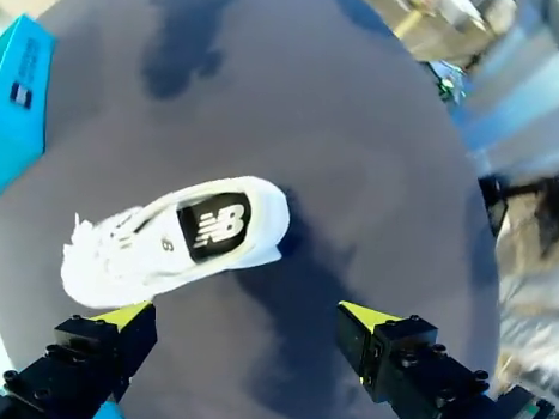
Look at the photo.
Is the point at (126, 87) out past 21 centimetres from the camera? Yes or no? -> Yes.
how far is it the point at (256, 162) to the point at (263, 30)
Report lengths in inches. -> 8.8 inches.
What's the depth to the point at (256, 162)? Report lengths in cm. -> 29.4 centimetres.
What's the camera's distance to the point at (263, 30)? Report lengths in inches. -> 12.7 inches.
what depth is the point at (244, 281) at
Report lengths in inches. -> 10.9 inches.
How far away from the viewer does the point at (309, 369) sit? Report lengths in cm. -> 26.7 centimetres.
